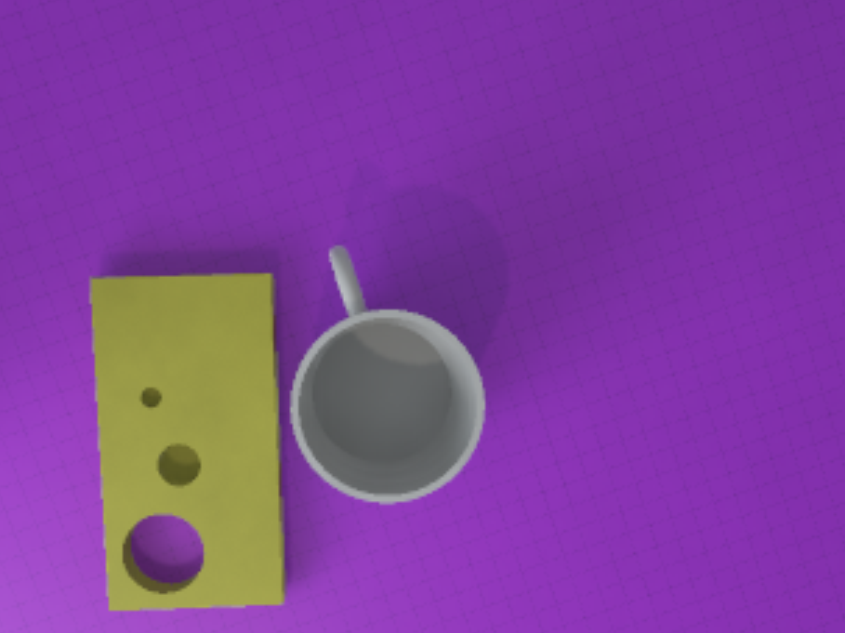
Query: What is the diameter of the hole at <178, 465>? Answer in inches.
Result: 1.0
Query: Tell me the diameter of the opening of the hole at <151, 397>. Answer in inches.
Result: 0.5
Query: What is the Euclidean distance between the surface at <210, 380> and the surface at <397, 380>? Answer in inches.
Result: 4.2
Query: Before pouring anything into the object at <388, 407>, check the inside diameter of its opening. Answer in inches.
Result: 3.5
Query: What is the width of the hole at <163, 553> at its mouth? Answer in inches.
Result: 1.8
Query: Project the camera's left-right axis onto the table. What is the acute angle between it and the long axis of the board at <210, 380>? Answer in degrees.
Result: 89
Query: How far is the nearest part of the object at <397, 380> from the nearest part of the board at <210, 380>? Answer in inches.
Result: 0.6
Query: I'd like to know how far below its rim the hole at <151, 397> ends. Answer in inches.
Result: 0.3
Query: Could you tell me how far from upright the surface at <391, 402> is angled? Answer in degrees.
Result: 90
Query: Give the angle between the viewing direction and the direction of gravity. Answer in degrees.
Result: 5
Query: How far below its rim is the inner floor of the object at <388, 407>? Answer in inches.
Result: 3.0
